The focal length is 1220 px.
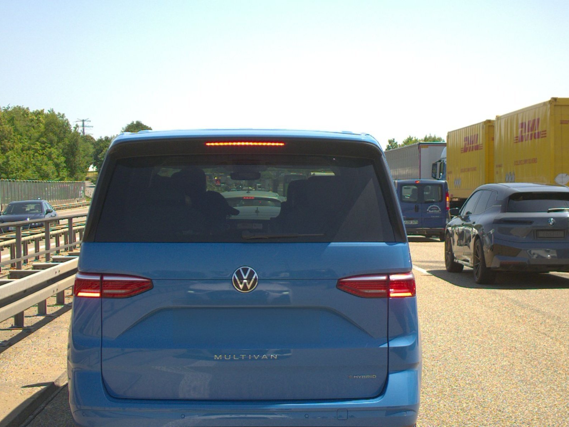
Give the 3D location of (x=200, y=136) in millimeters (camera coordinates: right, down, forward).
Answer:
(-446, -409, 6484)

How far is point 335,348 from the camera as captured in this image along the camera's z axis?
6105mm

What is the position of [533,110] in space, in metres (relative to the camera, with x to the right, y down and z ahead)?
(7.36, -3.02, 35.98)

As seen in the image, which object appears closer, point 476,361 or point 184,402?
point 184,402

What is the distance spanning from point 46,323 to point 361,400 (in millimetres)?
7906

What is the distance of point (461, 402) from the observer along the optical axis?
9.08 meters

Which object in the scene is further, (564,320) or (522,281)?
(522,281)

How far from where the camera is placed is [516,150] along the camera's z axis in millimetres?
38337

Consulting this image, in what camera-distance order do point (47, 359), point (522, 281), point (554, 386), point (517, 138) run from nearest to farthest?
point (554, 386)
point (47, 359)
point (522, 281)
point (517, 138)

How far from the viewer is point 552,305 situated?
55.7ft

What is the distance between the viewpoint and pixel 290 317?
6134 millimetres

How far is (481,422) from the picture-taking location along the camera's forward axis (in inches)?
326

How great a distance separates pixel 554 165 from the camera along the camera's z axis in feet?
109

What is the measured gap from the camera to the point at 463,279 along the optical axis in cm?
2122

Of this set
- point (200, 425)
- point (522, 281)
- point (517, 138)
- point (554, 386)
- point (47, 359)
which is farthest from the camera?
point (517, 138)

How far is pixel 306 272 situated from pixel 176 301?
0.66 meters

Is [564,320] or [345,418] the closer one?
[345,418]

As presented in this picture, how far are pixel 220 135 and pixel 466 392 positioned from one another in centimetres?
379

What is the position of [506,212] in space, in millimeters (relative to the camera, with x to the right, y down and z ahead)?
(3651, -19, 20114)

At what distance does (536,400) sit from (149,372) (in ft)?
13.3

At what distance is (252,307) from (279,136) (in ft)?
3.27

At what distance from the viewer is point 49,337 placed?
39.7ft

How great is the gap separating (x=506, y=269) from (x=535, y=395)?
10.5 meters
